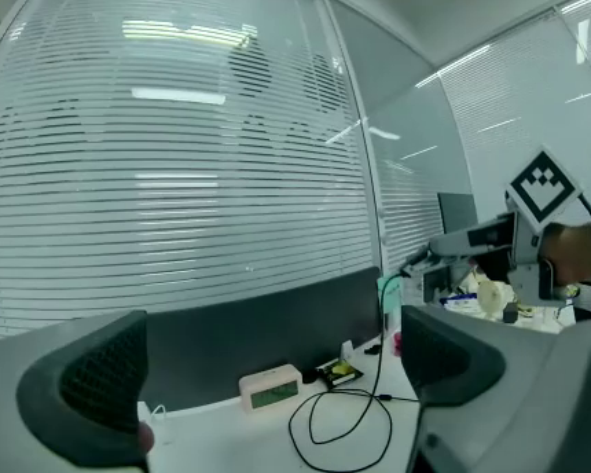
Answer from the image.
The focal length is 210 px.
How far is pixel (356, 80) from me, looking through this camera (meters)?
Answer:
0.727 meters
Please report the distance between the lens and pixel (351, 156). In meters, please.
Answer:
0.707 meters
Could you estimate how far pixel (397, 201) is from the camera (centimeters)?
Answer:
82.8 centimeters
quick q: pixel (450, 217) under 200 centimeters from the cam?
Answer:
Yep
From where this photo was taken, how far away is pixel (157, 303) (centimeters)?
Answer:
39.6 centimeters
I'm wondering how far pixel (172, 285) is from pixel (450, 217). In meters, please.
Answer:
0.985 meters
